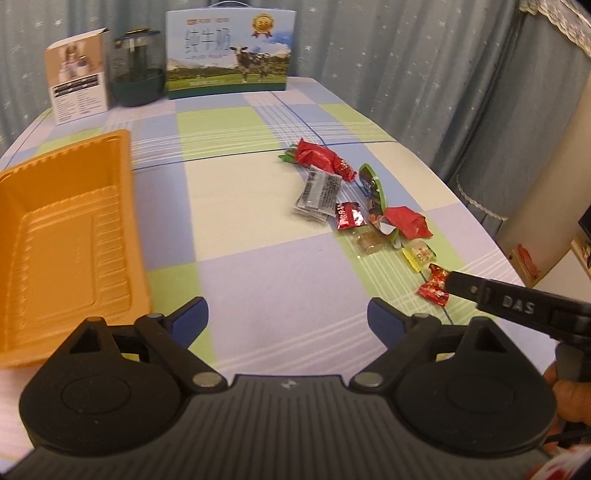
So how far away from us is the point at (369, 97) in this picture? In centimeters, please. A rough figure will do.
96 cm from the camera.

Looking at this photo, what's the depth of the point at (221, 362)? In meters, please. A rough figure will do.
Approximately 0.19 m.

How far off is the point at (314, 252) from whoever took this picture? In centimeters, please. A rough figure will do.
The depth is 28 cm.

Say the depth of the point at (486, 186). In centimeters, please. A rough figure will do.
It's 105 cm away.

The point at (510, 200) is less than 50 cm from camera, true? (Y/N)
N

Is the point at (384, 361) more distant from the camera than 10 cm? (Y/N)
N

